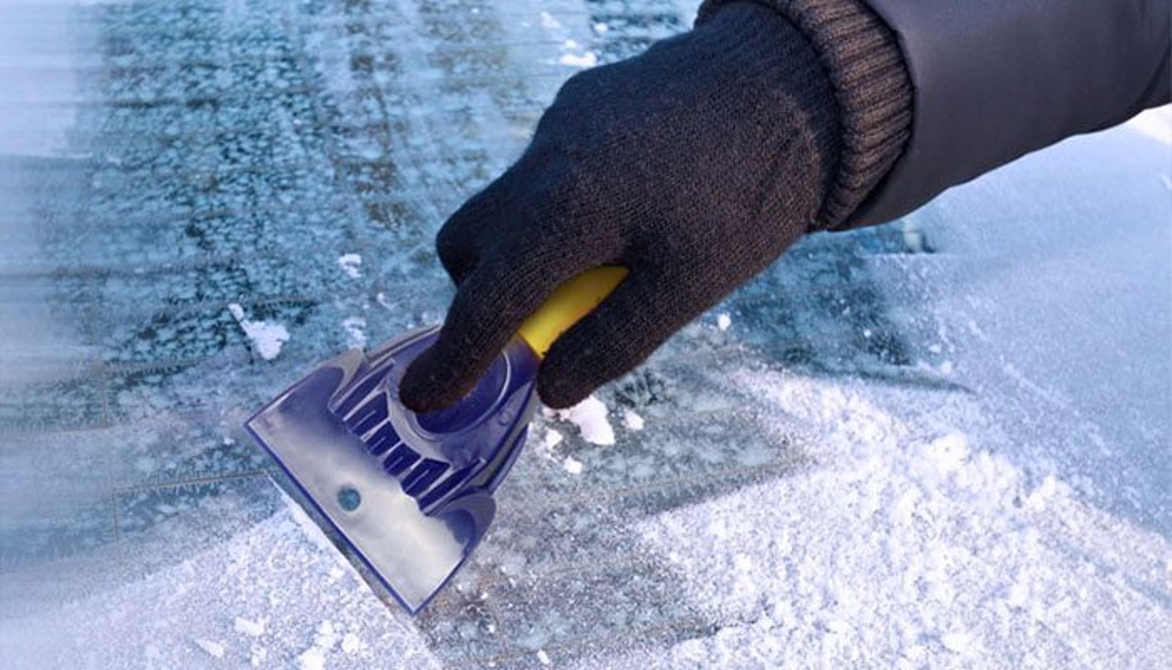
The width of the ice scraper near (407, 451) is 93 mm.
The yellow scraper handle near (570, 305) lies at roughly 754 mm from the camera.
